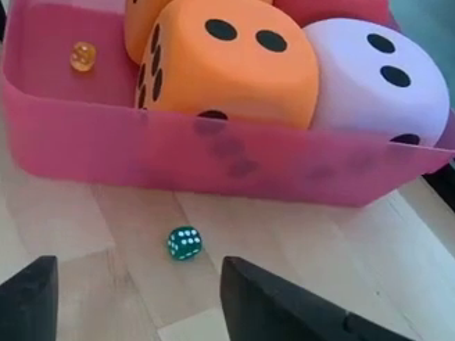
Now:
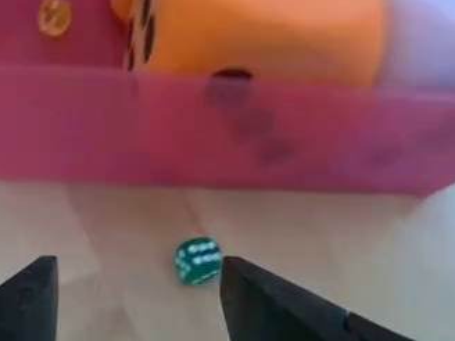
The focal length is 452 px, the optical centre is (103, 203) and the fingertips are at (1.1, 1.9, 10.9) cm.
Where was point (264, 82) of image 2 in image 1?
[235, 122]
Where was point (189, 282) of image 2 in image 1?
[177, 257]
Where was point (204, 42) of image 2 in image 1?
[195, 92]
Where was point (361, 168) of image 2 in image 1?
[303, 184]
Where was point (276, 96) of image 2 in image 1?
[243, 132]
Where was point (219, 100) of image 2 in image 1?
[203, 133]
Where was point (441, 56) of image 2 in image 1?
[357, 108]
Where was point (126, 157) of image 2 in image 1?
[136, 165]
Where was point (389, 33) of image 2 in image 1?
[320, 90]
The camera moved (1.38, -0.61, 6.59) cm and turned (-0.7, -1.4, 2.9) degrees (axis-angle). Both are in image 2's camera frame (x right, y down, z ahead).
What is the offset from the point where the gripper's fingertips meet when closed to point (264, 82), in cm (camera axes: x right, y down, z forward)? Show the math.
Same point in image 1: (235, 122)
Lens distortion: small
With the camera's turn undone = (235, 122) rotated by (0.7, 1.4, -2.9) degrees = (243, 109)
Parallax in y = 109 - 82 = 27 px
Pixels from centre = 109 - 203 = -94 px
Depth = (focal length * move down - pixels from centre * move ahead) / parallax = (452 * (-0.61) - (-94) * 6.59) / 27 = (-275.72 - (-619.46)) / 27 = 343.74 / 27 = 12.7 cm
Right of the camera = (x - centre x) * depth / focal length = (264 - 103) * 12.7 / 452 = 4.5 cm
Down from the camera = (y - centre y) * depth / focal length = (82 - 203) * 12.7 / 452 = -3.4 cm
Offset = (right, down, depth) - fingertips = (4.5, -3.4, 12.7) - (1.1, 1.9, 10.9) = (3.4, -5.3, 1.8) cm
Is that point where the fingertips would close? no
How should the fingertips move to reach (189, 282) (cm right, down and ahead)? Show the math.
Same point in image 1: (177, 257)
Lens distortion: small
With the camera's turn undone = (177, 257) rotated by (0.7, 1.4, -2.9) degrees = (191, 248)
Parallax in y = 248 - 282 = -34 px
Pixels from centre = 248 - 203 = 45 px
Depth = (focal length * move down - pixels from centre * move ahead) / parallax = (452 * (-0.61) - 45 * 6.59) / (-34) = (-275.72 - 296.55) / (-34) = -572.27 / (-34) = 16.8 cm
Right of the camera = (x - centre x) * depth / focal length = (189 - 103) * 16.8 / 452 = 3.2 cm
Down from the camera = (y - centre y) * depth / focal length = (282 - 203) * 16.8 / 452 = 2.9 cm
Offset = (right, down, depth) - fingertips = (3.2, 2.9, 16.8) - (1.1, 1.9, 10.9) = (2.1, 1.0, 5.9) cm
Is that point where the fingertips would close? no
